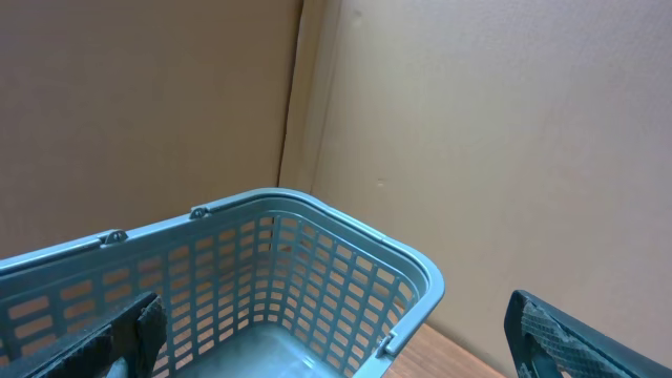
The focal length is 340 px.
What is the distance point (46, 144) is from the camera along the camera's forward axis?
0.436 m

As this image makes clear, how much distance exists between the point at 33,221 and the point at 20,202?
3.2cm

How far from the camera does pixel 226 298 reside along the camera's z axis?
51.5 centimetres

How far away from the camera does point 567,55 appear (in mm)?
490

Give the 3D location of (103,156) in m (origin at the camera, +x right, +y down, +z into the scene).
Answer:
(-0.341, -0.048, 0.493)

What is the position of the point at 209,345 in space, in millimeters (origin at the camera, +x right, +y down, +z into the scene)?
(-200, 245, 531)

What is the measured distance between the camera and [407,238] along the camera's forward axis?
0.728 meters

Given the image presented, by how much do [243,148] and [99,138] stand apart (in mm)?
252

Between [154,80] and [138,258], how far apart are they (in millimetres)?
278

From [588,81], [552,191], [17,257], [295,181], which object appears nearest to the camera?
[17,257]

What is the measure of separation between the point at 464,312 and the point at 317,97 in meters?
0.550

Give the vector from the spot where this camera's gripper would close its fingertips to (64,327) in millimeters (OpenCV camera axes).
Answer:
(-273, 105, 244)

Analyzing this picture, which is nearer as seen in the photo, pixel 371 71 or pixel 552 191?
pixel 552 191

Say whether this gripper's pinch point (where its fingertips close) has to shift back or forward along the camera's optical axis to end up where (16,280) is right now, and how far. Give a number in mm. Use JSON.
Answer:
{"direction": "forward", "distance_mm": 199}

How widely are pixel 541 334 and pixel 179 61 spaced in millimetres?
581

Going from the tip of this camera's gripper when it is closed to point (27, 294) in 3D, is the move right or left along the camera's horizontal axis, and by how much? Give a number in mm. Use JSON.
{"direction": "left", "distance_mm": 279}

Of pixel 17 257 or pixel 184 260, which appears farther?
pixel 184 260

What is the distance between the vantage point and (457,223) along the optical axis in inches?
25.65

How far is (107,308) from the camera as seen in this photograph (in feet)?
1.214

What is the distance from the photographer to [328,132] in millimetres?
800

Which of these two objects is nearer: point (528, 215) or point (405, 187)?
point (528, 215)

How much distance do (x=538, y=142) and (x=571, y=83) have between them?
9.5cm

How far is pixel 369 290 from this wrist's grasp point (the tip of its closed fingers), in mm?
397

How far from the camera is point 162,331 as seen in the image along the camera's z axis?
0.311ft

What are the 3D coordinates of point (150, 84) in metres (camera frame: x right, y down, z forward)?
(-0.278, -0.158, 0.504)

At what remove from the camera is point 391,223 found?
2.448 feet

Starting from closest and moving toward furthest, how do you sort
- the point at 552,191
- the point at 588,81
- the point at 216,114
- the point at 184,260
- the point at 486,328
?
the point at 184,260
the point at 588,81
the point at 552,191
the point at 216,114
the point at 486,328
